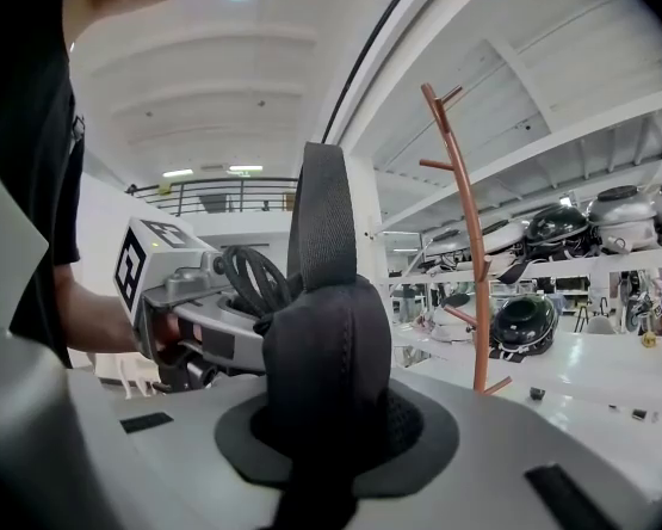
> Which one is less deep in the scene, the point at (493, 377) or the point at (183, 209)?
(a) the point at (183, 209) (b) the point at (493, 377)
(b)
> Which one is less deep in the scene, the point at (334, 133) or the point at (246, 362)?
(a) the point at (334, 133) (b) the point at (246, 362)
(b)
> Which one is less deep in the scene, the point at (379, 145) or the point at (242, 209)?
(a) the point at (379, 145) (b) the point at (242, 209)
(a)
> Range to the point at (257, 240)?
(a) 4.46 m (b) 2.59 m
(a)
